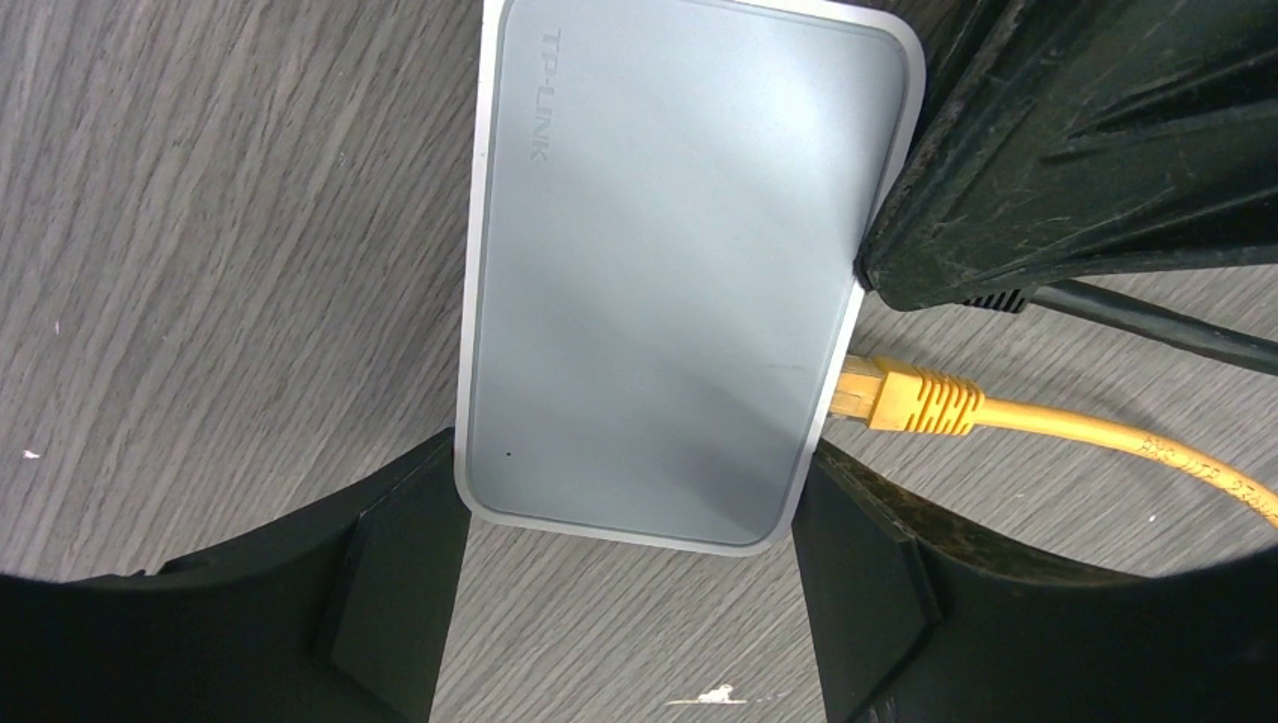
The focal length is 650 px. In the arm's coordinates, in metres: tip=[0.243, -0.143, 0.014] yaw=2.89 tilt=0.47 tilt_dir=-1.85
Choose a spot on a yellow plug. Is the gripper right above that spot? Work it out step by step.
Yellow plug: at (906, 401)
Going straight down, the gripper lands at: (624, 442)
Error right in the picture ≈ 0.056 m
Error up in the picture ≈ 0.019 m
Picture right, in the arm's axes = (cos(yaw), sin(yaw)) = (cos(2.89), sin(2.89)) = (-0.969, 0.249)
Picture up, in the arm's axes = (-sin(yaw), cos(yaw)) = (-0.249, -0.969)
Move = error right · picture right + error up · picture up = 0.056 · (-0.969, 0.249) + 0.019 · (-0.249, -0.969) = (-0.059, -0.004) m
Target = tip + move = (0.243, -0.143) + (-0.059, -0.004) = (0.184, -0.147) m
Length of the move = √((-0.059)² + (-0.004)²) = 0.059 m
Lined up (within 0.02 m)? 0.059 ≥ 0.02, so no
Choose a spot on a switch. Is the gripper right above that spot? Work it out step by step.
Switch: at (663, 270)
Going straight down, the gripper lands at: (624, 442)
Error right in the picture ≈ 0.007 m
Error up in the picture ≈ 0.046 m
Picture right, in the arm's axes = (cos(yaw), sin(yaw)) = (cos(2.89), sin(2.89)) = (-0.969, 0.249)
Picture up, in the arm's axes = (-sin(yaw), cos(yaw)) = (-0.249, -0.969)
Move = error right · picture right + error up · picture up = 0.007 · (-0.969, 0.249) + 0.046 · (-0.249, -0.969) = (-0.018, -0.043) m
Target = tip + move = (0.243, -0.143) + (-0.018, -0.043) = (0.225, -0.186) m
Length of the move = √((-0.018)² + (-0.043)²) = 0.047 m
Lined up (within 0.02 m)? 0.047 ≥ 0.02, so no
